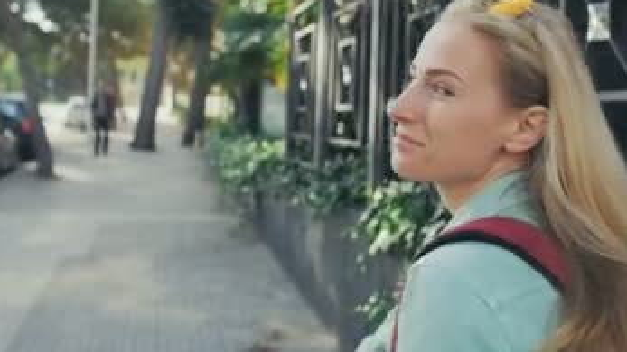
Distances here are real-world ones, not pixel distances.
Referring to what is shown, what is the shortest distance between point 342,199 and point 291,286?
178 cm

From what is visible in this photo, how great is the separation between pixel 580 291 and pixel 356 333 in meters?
4.91

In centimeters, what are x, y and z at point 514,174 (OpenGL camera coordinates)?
(27, 0, -142)

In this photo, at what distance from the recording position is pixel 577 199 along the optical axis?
1360mm

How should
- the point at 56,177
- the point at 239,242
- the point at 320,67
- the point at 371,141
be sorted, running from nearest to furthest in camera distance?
the point at 371,141
the point at 320,67
the point at 239,242
the point at 56,177

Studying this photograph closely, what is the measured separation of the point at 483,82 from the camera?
141cm

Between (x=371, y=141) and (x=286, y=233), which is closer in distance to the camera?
(x=371, y=141)

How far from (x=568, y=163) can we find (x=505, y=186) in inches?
3.4

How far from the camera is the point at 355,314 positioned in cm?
628

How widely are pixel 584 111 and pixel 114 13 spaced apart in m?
49.7

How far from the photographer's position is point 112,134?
136ft

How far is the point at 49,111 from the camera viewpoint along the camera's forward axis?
72.3 meters

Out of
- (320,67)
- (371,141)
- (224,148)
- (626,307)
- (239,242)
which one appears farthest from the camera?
(224,148)

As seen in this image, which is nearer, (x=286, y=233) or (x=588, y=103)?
(x=588, y=103)

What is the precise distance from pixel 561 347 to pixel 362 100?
643 cm

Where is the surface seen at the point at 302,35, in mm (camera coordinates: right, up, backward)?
(-112, 1453, -10898)

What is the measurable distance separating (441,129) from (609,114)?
2823 mm

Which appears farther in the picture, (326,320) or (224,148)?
(224,148)

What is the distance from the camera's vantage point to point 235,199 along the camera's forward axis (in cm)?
1355

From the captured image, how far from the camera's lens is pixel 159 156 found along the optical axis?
26.4 m

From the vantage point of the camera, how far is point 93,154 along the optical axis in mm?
26941

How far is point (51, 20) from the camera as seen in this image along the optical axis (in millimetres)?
48199

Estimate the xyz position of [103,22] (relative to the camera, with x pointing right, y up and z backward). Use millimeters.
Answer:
(-9834, 7202, -49544)
